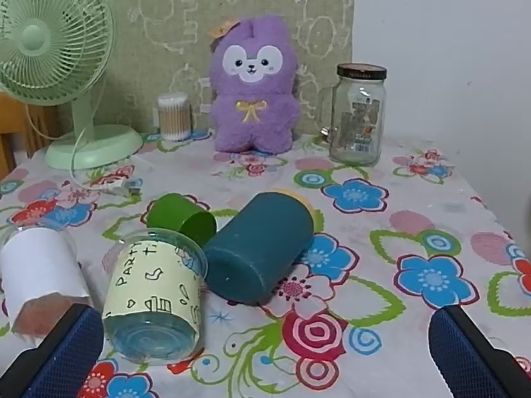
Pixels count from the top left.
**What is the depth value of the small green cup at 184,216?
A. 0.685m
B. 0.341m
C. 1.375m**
B

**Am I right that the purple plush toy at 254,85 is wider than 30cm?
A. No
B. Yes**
A

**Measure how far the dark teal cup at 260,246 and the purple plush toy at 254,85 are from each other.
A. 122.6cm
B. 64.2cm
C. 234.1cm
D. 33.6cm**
D

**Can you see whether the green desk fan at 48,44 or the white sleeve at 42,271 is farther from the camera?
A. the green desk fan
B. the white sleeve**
A

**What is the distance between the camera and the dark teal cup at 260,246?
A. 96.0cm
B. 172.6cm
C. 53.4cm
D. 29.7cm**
D

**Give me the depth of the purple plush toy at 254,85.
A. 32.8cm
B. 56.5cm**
B

